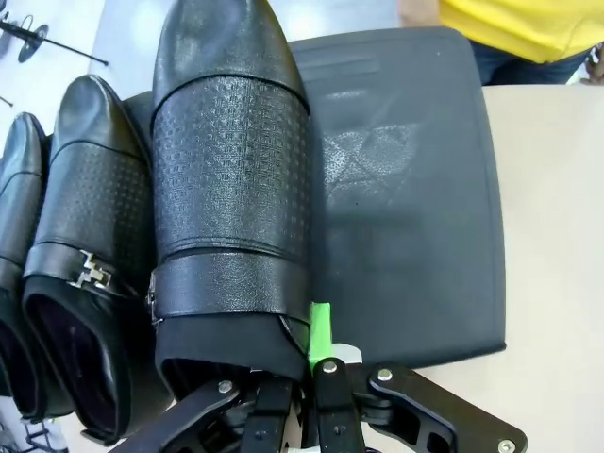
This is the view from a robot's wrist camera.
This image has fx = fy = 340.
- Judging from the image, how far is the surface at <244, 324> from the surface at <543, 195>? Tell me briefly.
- Just about 334 millimeters.
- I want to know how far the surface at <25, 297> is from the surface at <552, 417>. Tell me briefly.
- 475 millimeters
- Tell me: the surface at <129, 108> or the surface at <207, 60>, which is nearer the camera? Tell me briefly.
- That's the surface at <207, 60>.
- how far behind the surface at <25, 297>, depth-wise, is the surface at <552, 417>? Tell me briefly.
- The surface at <552, 417> sits 103 millimeters further back.
